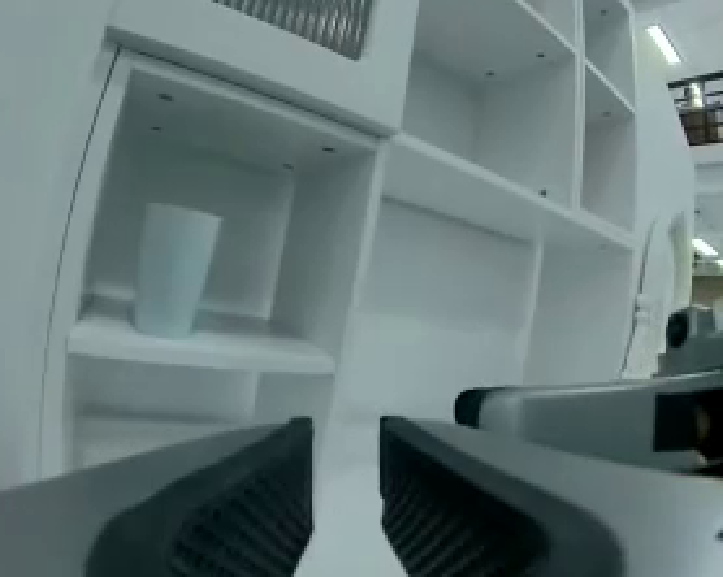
> Estimate depth: the surface at (6,48). Measure in cm.
22.5 centimeters
> I want to know how far the surface at (53,16) is from the camera. Measure in cm.
23.1 centimeters
> Of the surface at (459,113) and the cup seen at (175,271), which is a longer way from the camera?
The surface at (459,113)
> How far off is the surface at (27,458) from whoever took this picture (cm)?
26.0 centimeters
> So how far away from us is the surface at (105,349) in this picture (cm)?
29.0 centimeters
> The surface at (193,240) is how far from the camera (cm)?
33.1 centimeters
> What's the distance from my viewpoint to the surface at (602,443) (cm)?
11.6 centimeters
